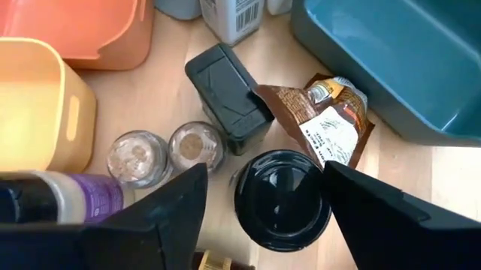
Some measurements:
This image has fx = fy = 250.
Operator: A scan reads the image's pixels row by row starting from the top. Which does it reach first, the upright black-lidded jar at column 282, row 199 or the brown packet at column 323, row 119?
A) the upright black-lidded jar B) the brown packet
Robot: B)
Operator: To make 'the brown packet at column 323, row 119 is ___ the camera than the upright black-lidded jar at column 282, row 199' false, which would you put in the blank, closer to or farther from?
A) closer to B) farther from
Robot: A)
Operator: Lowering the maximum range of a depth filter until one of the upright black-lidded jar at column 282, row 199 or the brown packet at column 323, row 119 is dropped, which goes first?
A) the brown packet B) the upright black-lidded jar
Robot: A)
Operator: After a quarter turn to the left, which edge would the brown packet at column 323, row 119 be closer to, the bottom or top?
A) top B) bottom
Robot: A)
